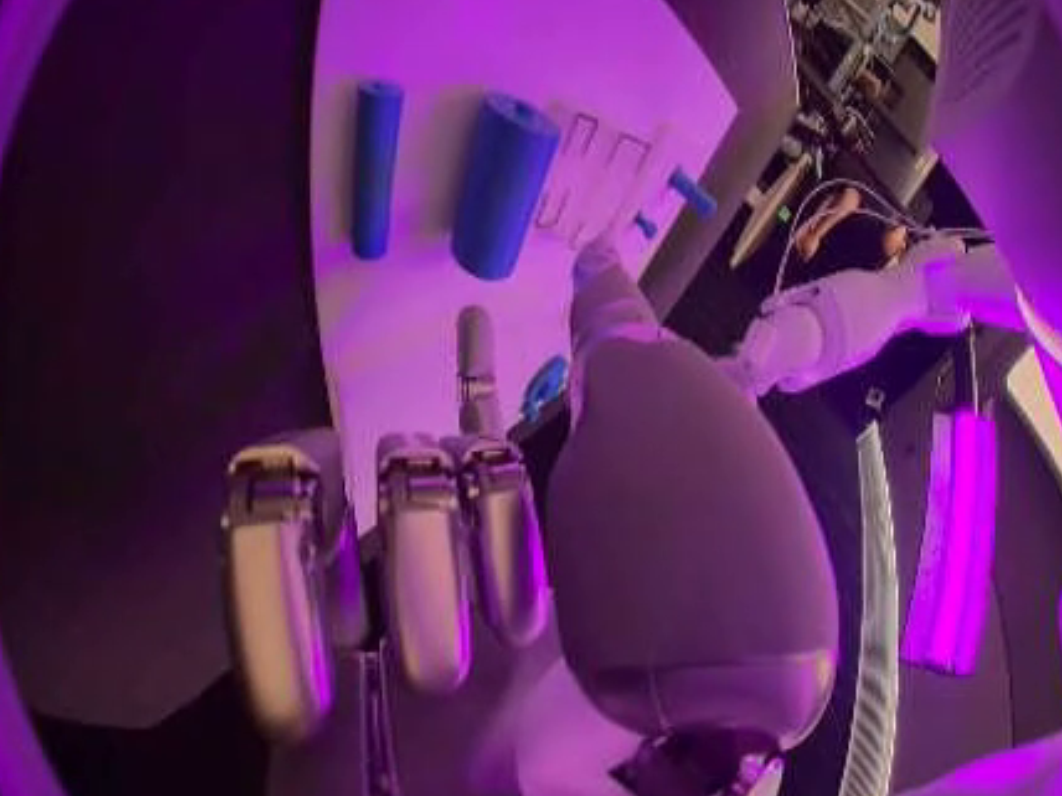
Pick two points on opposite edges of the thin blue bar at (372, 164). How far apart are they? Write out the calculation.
Actual span ≈ 4.8 cm
Edges: (363, 259), (381, 84)
Apparent span = √((381 − 363)² + (259 − 84)²) = 176 px
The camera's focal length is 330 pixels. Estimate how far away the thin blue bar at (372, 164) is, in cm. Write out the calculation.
Distance from the camera = focal length × actual span / apparent span = 330 × 4.8 / 176 = 9.0 cm
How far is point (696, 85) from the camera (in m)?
0.202
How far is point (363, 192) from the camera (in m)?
0.089
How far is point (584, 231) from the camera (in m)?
0.202
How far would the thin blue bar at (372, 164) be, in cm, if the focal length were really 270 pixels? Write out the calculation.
Distance from the camera = focal length × actual span / apparent span = 270 × 4.8 / 176 = 7.4 cm
